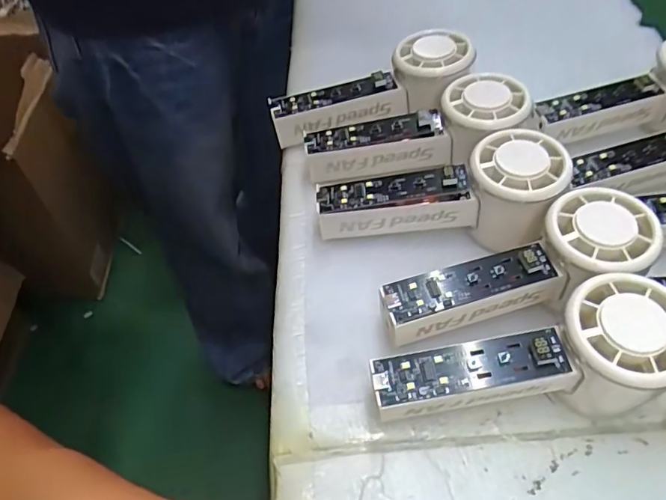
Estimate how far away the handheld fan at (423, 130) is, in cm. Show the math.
Opposite edges: (310, 178), (530, 96)
Physical span ≈ 15.9 cm
Span in the image = √((530 - 310)² + (178 - 96)²) = 235 px
Focal length ≈ 530 px
Depth = focal length × physical span / span in the image = 530 × 15.9 / 235 = 35.9 cm
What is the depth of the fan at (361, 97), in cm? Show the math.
Opposite edges: (273, 122), (476, 53)
Physical span ≈ 15.8 cm
Span in the image = √((476 - 273)² + (122 - 53)²) = 214 px
Depth = focal length × physical span / span in the image = 530 × 15.8 / 214 = 39.1 cm
